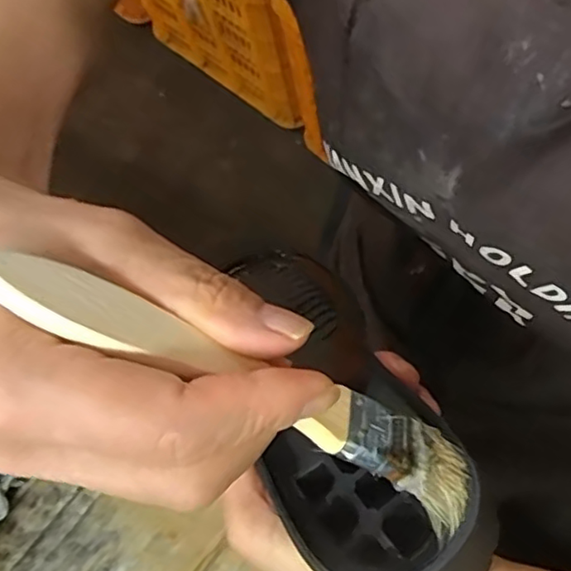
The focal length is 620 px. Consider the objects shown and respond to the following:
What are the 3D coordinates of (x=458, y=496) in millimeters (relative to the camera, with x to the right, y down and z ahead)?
(53, 65, 178)

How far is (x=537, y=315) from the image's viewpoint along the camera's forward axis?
0.25 m

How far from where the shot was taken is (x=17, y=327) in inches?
6.08

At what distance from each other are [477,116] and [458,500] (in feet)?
0.37

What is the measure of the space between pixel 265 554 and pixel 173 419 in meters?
0.10

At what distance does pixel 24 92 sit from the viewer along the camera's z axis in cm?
25.1

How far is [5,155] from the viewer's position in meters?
0.23

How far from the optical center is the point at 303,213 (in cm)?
132.9

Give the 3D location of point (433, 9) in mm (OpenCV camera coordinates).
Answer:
(42, -75, 176)

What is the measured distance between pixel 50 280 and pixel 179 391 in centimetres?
4.0

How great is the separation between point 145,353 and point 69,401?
0.070ft

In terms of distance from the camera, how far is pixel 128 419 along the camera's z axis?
145 millimetres

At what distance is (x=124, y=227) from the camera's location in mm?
175

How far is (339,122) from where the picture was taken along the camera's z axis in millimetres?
238

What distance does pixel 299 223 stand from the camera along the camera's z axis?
132.2 cm

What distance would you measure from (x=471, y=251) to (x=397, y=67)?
0.07 metres

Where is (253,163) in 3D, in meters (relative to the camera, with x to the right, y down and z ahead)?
(-0.052, -0.238, 1.306)
